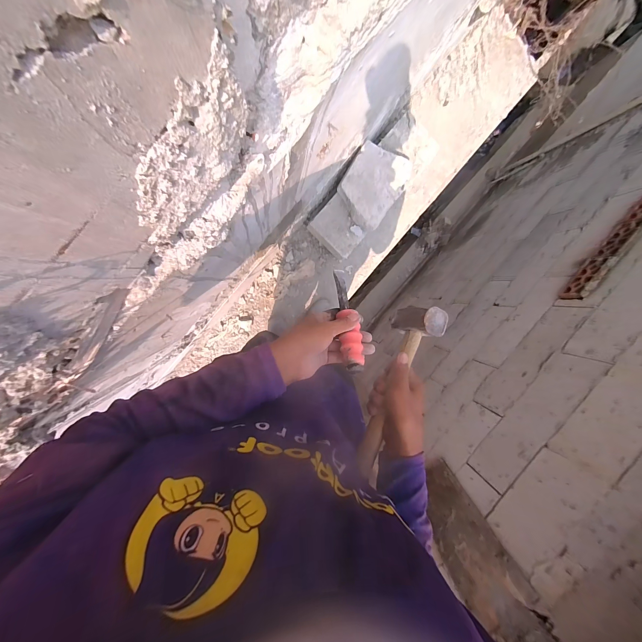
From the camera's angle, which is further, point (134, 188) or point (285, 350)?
point (285, 350)

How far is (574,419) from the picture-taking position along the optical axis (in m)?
0.907

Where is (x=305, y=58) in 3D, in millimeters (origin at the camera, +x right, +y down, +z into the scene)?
(-15, -255, 273)

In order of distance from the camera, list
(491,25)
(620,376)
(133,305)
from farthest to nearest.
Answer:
(491,25) → (620,376) → (133,305)

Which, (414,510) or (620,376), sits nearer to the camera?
(414,510)

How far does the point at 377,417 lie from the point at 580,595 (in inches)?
29.52

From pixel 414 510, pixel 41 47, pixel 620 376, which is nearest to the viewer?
pixel 41 47

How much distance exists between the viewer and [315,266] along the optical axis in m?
1.259

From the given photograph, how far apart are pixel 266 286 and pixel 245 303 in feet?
0.384

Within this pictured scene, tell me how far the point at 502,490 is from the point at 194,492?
1.117 m

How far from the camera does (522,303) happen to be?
1494mm

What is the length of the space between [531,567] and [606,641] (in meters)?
0.167

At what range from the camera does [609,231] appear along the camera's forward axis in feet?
4.294

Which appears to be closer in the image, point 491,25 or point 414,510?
point 414,510

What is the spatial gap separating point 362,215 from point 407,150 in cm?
35.0

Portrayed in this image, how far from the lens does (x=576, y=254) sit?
138.8 centimetres

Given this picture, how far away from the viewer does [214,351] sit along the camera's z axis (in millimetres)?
1229

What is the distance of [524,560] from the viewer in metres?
0.777

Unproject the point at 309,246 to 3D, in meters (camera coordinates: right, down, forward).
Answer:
(-0.052, -0.327, 1.238)

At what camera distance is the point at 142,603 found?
0.130 m

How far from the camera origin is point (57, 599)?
0.119m

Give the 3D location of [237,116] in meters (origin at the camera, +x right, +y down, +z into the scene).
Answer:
(-0.066, -0.162, 0.222)

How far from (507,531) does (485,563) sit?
11.6 centimetres
